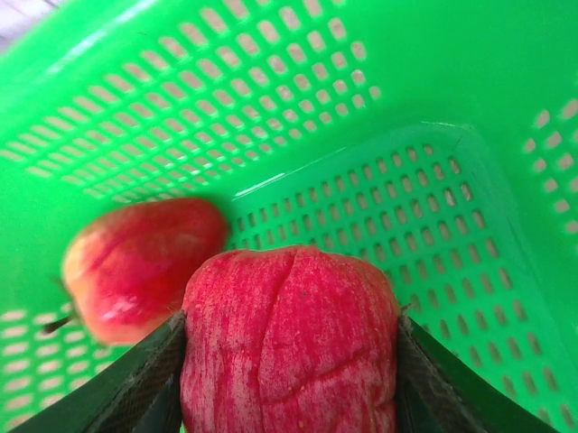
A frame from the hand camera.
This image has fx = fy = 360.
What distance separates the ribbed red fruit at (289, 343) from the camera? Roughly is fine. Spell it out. three inches
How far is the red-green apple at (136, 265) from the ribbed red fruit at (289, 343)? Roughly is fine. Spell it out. four inches
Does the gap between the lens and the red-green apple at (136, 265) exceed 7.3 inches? no
